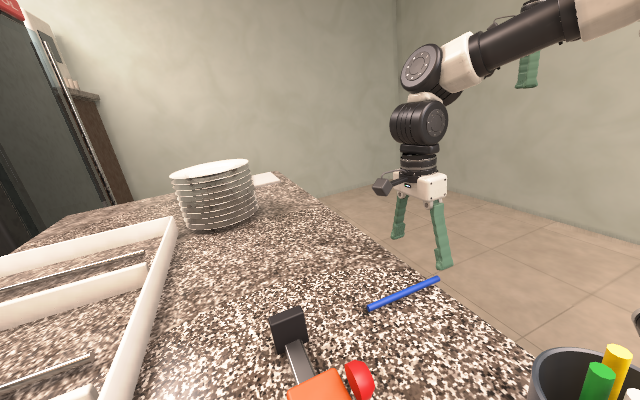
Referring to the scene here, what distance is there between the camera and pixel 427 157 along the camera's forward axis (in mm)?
451

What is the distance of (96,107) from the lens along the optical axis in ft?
8.211

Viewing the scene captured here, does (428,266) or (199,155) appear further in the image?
(199,155)

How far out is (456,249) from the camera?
209.1cm

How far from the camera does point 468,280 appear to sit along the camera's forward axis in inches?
68.58

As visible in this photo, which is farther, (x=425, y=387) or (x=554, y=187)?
(x=554, y=187)

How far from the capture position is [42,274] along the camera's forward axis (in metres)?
0.739

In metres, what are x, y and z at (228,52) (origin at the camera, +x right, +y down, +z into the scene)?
(-0.989, -1.595, 2.810)

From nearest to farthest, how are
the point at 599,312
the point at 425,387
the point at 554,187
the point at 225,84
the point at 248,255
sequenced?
1. the point at 425,387
2. the point at 248,255
3. the point at 599,312
4. the point at 554,187
5. the point at 225,84

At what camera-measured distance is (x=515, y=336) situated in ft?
4.329

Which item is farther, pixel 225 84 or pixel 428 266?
pixel 225 84

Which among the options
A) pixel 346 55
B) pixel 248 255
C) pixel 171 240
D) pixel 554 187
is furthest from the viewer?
pixel 346 55

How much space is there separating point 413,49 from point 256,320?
147.84 inches

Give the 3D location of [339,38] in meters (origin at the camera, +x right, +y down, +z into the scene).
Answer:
(0.241, -1.996, 3.211)

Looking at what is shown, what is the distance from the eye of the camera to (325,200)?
357.1cm

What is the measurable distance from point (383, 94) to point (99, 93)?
325.4cm

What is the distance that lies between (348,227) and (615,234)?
2.448 meters

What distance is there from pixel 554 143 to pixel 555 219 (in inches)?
26.24

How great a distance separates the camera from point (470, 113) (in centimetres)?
278.4

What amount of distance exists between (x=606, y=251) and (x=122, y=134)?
4245 mm

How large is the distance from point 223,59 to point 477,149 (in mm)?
2915

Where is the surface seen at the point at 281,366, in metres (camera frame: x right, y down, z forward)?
(-0.055, 0.240, 0.374)

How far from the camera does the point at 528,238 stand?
6.895 ft
